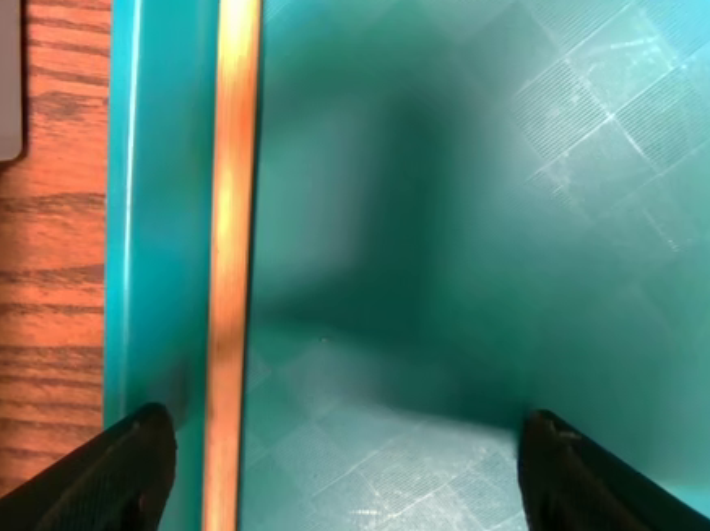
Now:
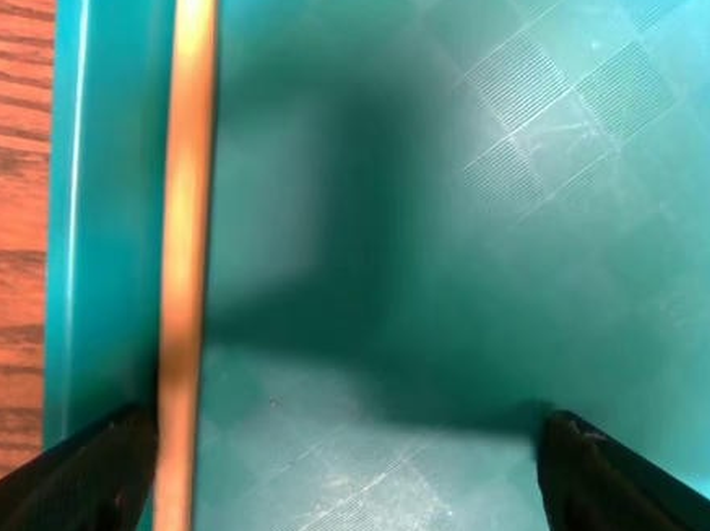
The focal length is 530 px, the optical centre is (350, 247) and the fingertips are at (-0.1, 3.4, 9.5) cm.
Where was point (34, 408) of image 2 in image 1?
[96, 349]
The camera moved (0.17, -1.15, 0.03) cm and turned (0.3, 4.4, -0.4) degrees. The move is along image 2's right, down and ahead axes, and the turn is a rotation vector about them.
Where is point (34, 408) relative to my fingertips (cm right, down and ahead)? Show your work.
Match in image 1: (96, 349)
Lens distortion: small
Corrected for the turn = (96, 349) rotated by (-0.3, -4.4, 0.4) degrees = (43, 354)
Shift in y = 354 - 408 = -54 px
Pixels from centre = 354 - 247 = 107 px
Depth = (focal length · move down - pixels from centre · move ahead) / shift = (530 · (-1.15) - 107 · 0.03) / (-54) = (-609.5 - 3.21) / (-54) = -612.71 / (-54) = 11.3 cm
Right of the camera = (x - centre x) · depth / focal length = (34 - 350) · 11.3 / 530 = -6.7 cm
Down from the camera = (y - centre y) · depth / focal length = (408 - 247) · 11.3 / 530 = 3.4 cm
From the fingertips = (right, down, depth) - fingertips = (-6.7, 3.4, 11.3) - (-0.1, 3.4, 9.5) = (-6.6, 0.0, 1.8) cm
Between the fingers? no
